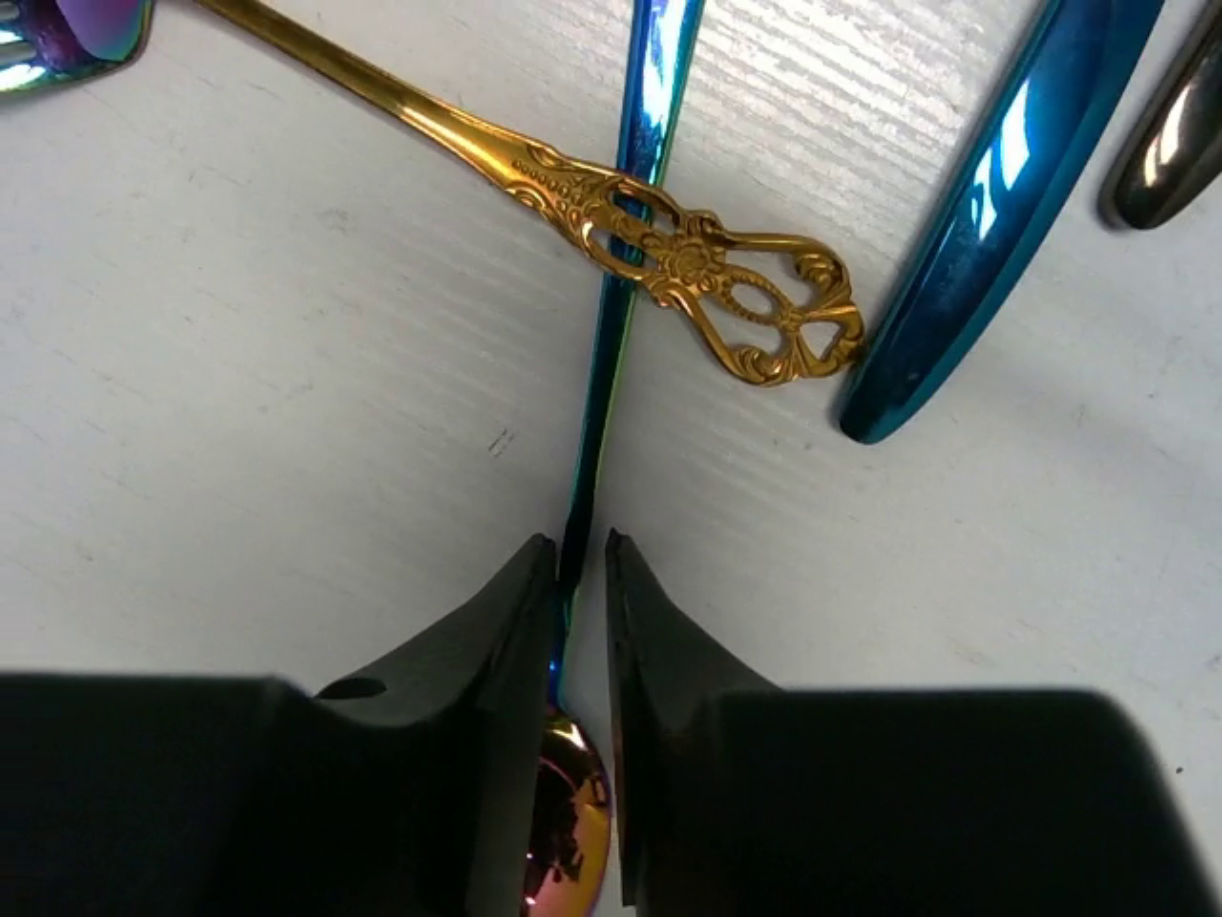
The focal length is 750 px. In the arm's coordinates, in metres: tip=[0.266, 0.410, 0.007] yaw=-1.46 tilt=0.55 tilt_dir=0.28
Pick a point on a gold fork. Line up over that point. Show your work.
Gold fork: at (671, 260)
Spot straight below the gripper: (579, 553)
Gap right in the picture ≈ 0.016 m
Gap up in the picture ≈ 0.058 m
Picture right, in the arm's axes = (cos(yaw), sin(yaw)) = (cos(-1.46), sin(-1.46)) = (0.111, -0.994)
Picture up, in the arm's axes = (-sin(yaw), cos(yaw)) = (0.994, 0.111)
Move = gap right × picture right + gap up × picture up = 0.016 × (0.111, -0.994) + 0.058 × (0.994, 0.111) = (0.059, -0.009) m
Goal = tip + move = (0.266, 0.410) + (0.059, -0.009) = (0.325, 0.401) m
Distance to move = √(0.059² + (-0.009)²) = 0.060 m
Lined up before moving (within 0.02 m)? 0.060 ≥ 0.02, so no
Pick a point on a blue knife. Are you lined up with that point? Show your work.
Blue knife: at (1001, 211)
Spot straight below the gripper: (579, 553)
Gap right in the picture ≈ 0.067 m
Gap up in the picture ≈ 0.066 m
Picture right, in the arm's axes = (cos(yaw), sin(yaw)) = (cos(-1.46), sin(-1.46)) = (0.111, -0.994)
Picture up, in the arm's axes = (-sin(yaw), cos(yaw)) = (0.994, 0.111)
Move = gap right × picture right + gap up × picture up = 0.067 × (0.111, -0.994) + 0.066 × (0.994, 0.111) = (0.073, -0.059) m
Goal = tip + move = (0.266, 0.410) + (0.073, -0.059) = (0.339, 0.351) m
Distance to move = √(0.073² + (-0.059)²) = 0.094 m
Lined up (within 0.02 m)? 0.094 ≥ 0.02, so no
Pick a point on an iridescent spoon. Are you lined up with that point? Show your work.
Iridescent spoon: at (621, 325)
Spot straight below the gripper: (579, 553)
Gap right in the picture ≈ 0.009 m
Gap up in the picture ≈ 0.046 m
Picture right, in the arm's axes = (cos(yaw), sin(yaw)) = (cos(-1.46), sin(-1.46)) = (0.111, -0.994)
Picture up, in the arm's axes = (-sin(yaw), cos(yaw)) = (0.994, 0.111)
Move = gap right × picture right + gap up × picture up = 0.009 × (0.111, -0.994) + 0.046 × (0.994, 0.111) = (0.047, -0.004) m
Goal = tip + move = (0.266, 0.410) + (0.047, -0.004) = (0.313, 0.406) m
Distance to move = √(0.047² + (-0.004)²) = 0.047 m
Lined up (within 0.02 m)? 0.047 ≥ 0.02, so no
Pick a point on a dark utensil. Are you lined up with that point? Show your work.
Dark utensil: at (1163, 134)
Spot straight below the gripper: (579, 553)
Gap right in the picture ≈ 0.088 m
Gap up in the picture ≈ 0.077 m
Picture right, in the arm's axes = (cos(yaw), sin(yaw)) = (cos(-1.46), sin(-1.46)) = (0.111, -0.994)
Picture up, in the arm's axes = (-sin(yaw), cos(yaw)) = (0.994, 0.111)
Move = gap right × picture right + gap up × picture up = 0.088 × (0.111, -0.994) + 0.077 × (0.994, 0.111) = (0.086, -0.079) m
Goal = tip + move = (0.266, 0.410) + (0.086, -0.079) = (0.352, 0.331) m
Distance to move = √(0.086² + (-0.079)²) = 0.117 m
Lined up (within 0.02 m)? 0.117 ≥ 0.02, so no
